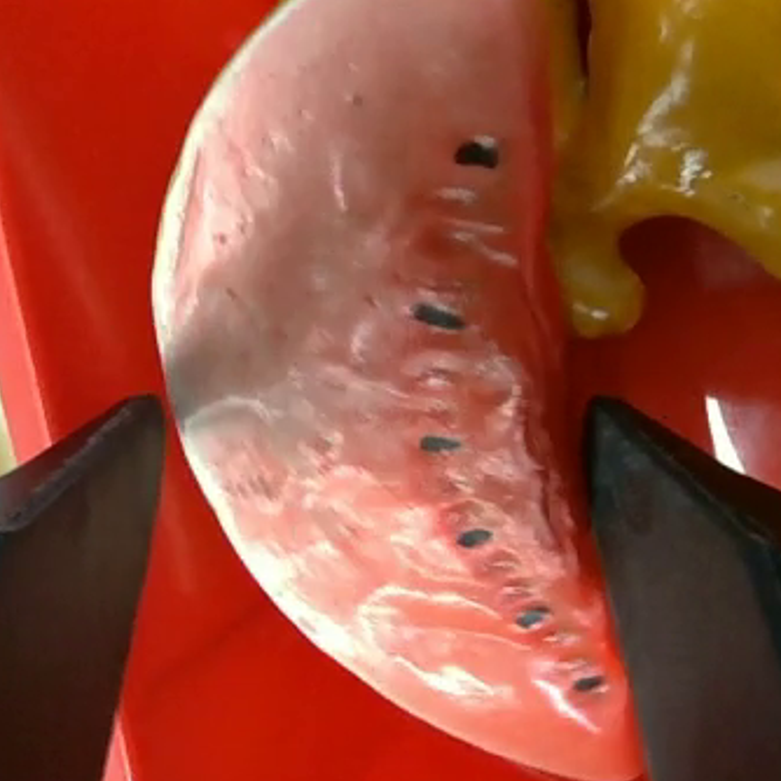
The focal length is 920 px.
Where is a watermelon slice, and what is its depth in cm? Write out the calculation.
Location: (361, 288)
Edges: (168, 391), (564, 338)
Apparent size = √((564 − 168)² + (391 − 338)²) = 400 px
Real size ≈ 5.5 cm
Depth = focal length × real size ÷ apparent size = 920 × 5.5 ÷ 400 = 12.7 cm
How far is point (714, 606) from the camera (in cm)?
9.3
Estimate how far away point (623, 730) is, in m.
0.136
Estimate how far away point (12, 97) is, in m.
0.131
